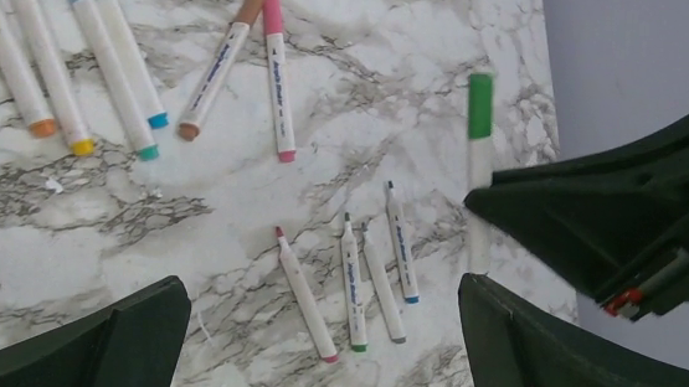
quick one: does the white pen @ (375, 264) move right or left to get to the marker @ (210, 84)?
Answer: left
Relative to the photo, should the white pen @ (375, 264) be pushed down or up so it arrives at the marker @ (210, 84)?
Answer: up
